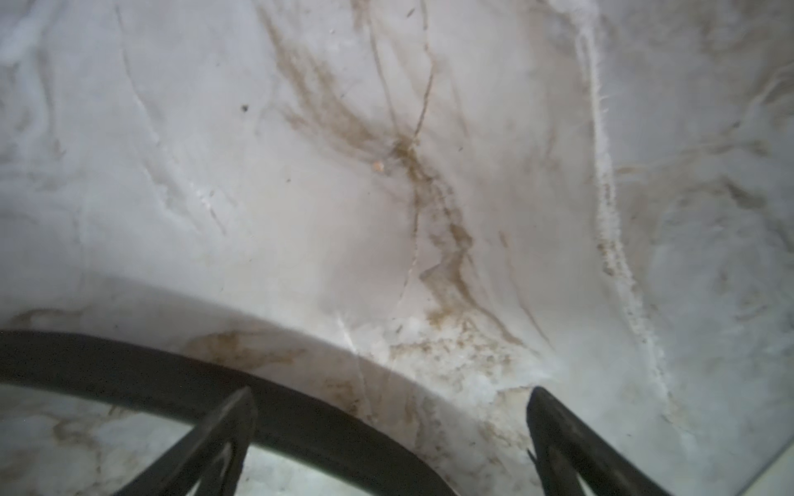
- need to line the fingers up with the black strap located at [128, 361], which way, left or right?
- Left.
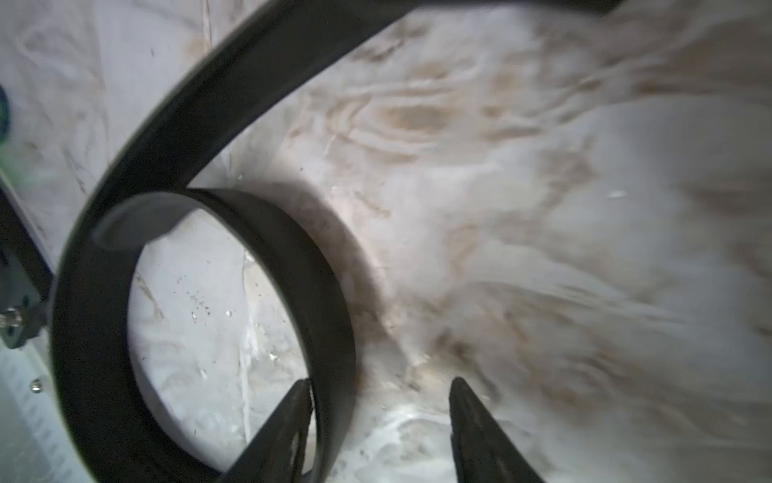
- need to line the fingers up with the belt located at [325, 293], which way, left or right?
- Left.
